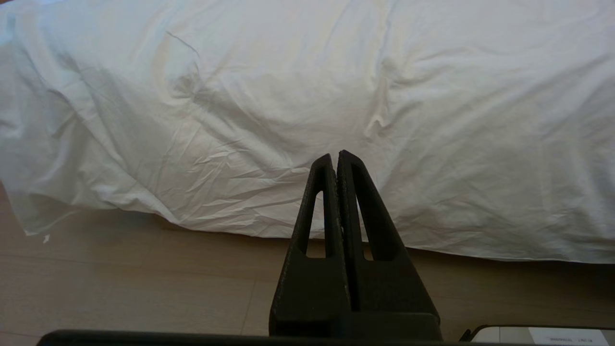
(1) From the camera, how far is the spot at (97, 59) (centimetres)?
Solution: Approximately 52.4 cm
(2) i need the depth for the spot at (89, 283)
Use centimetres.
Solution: Approximately 86.5 cm
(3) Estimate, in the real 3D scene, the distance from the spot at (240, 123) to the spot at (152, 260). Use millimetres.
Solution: Approximately 602 mm
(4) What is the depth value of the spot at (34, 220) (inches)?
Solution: Approximately 28.8 in
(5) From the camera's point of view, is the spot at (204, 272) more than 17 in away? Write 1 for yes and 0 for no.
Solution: 1
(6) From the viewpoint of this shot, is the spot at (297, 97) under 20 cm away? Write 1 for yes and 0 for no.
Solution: 0
